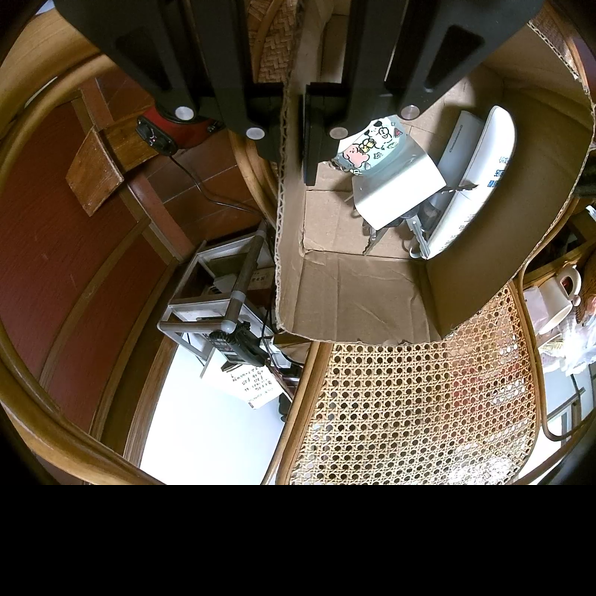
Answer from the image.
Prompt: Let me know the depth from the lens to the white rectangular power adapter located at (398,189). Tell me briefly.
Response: Close to 14.2 centimetres.

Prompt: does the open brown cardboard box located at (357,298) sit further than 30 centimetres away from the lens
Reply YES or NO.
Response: NO

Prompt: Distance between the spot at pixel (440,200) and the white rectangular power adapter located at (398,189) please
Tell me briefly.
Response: Estimated: 4.9 centimetres.

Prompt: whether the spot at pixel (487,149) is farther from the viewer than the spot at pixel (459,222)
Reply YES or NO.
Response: NO

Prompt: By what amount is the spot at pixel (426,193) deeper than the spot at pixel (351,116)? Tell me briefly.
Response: 6.8 centimetres more distance.

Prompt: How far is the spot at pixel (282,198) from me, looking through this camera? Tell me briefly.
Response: Depth: 9.6 centimetres.

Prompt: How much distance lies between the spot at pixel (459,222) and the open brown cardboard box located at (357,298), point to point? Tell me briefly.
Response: It comes to 11.8 centimetres.

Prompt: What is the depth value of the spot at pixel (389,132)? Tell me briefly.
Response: The camera is 13.7 centimetres from the spot at pixel (389,132).

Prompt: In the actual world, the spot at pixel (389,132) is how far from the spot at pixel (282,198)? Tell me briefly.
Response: Just about 9.7 centimetres.

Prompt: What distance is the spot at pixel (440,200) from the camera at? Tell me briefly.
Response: 15.7 centimetres or so.

